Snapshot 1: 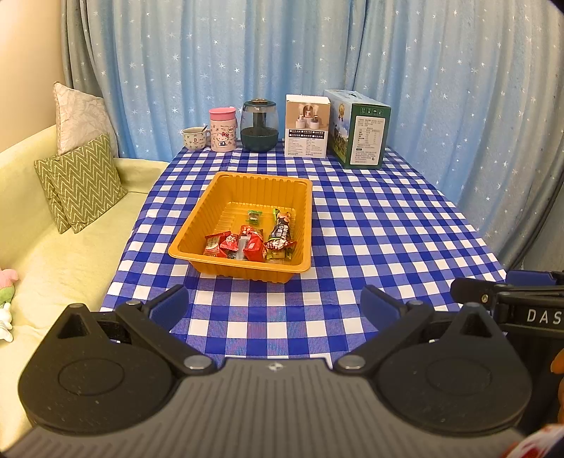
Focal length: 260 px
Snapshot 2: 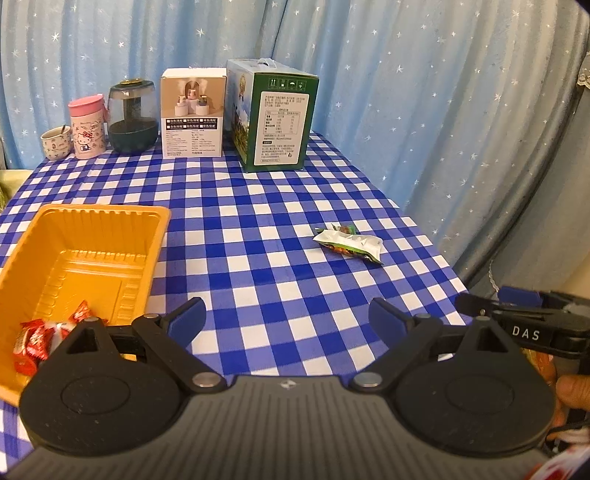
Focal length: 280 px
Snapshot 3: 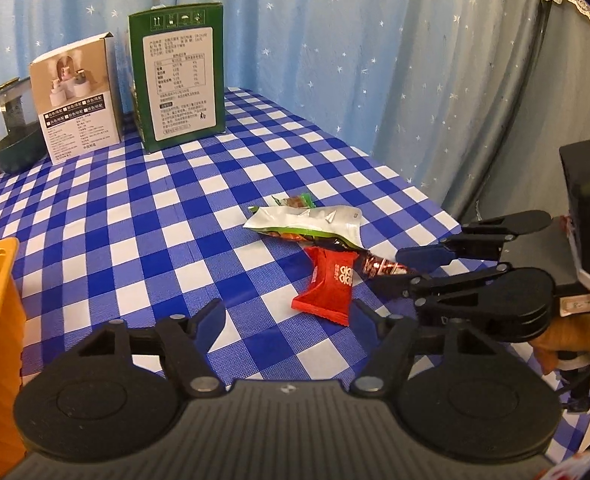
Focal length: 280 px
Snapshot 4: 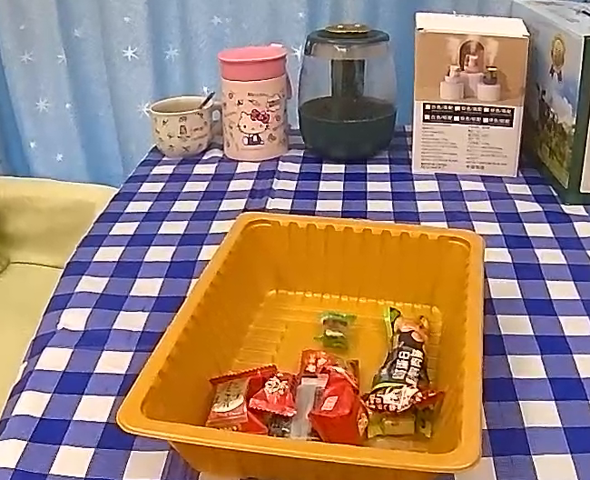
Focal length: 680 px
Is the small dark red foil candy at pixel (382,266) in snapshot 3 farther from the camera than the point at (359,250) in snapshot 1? No
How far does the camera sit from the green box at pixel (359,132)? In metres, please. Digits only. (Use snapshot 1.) 0.697
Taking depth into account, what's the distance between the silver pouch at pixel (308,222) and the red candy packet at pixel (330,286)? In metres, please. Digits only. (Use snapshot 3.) 0.069
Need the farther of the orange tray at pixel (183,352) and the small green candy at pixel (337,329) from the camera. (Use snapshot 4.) small green candy
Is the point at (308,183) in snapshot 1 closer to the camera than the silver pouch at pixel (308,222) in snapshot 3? No
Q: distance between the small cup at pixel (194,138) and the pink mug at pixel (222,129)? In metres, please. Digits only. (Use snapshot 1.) 0.103
